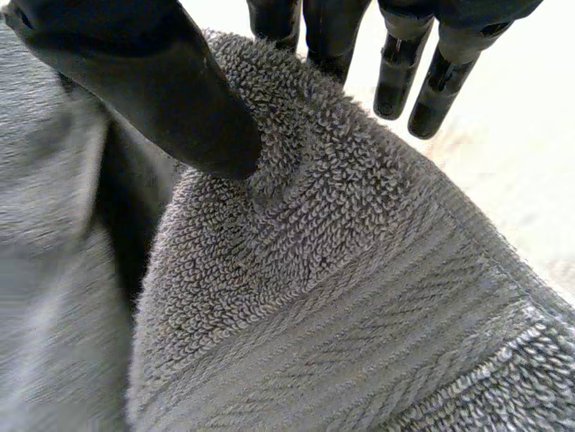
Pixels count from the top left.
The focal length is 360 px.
Q1. Estimate the distance between the camera and the spot at [561, 124].
[A] 16 inches
[B] 23 inches
[C] 32 inches
A1. B

Q2. Depth reading at the spot at [495, 85]?
[A] 51 inches
[B] 26 inches
A2. B

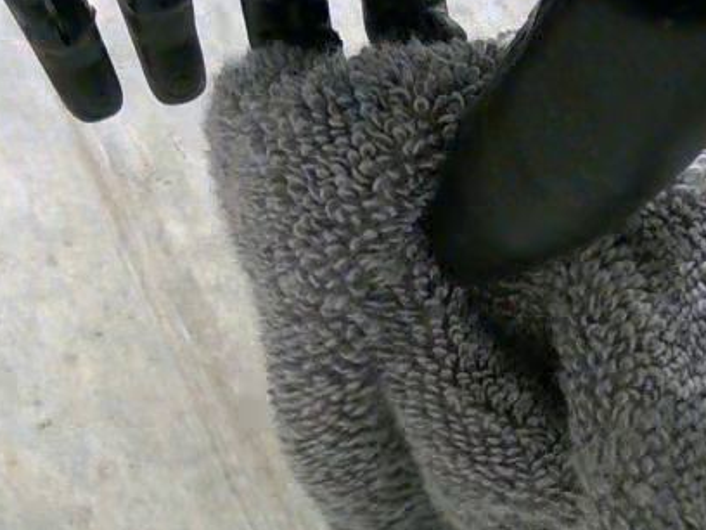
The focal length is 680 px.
Q3. Estimate the distance between the camera and the spot at [120, 175].
[A] 28 inches
[B] 47 inches
A3. A

Q4. Depth reading at the spot at [35, 236]?
[A] 26 inches
[B] 17 inches
A4. A

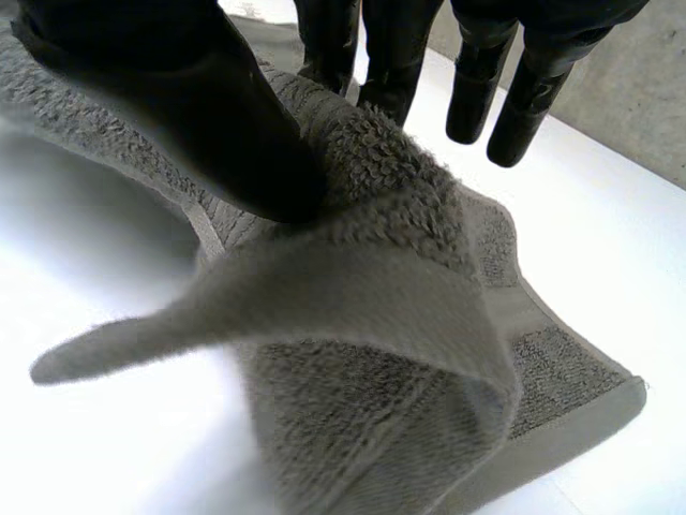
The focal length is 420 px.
Q5. Estimate the distance between the camera and the spot at [438, 126].
[A] 46 inches
[B] 96 inches
[C] 198 inches
[D] 22 inches
A5. D

Q6. Depth reading at the spot at [506, 90]?
[A] 28 inches
[B] 53 inches
[C] 14 inches
A6. A

